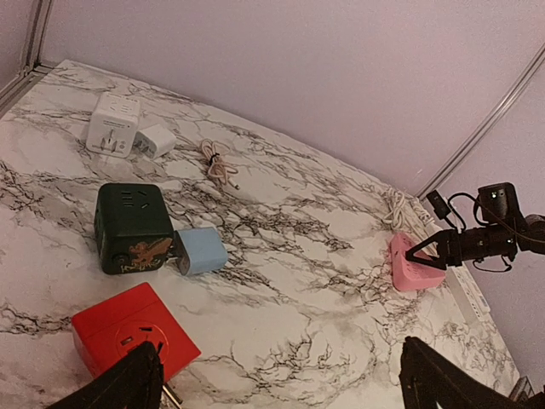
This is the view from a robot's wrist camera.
[request] If this image were rotated 180 degrees, which side of the gripper would the red cube socket be on, right or left?
[A] right [B] left
[reply] [A]
[request] Would shoving the red cube socket rightward bring it closer to the middle of the picture?
[A] no [B] yes
[reply] [B]
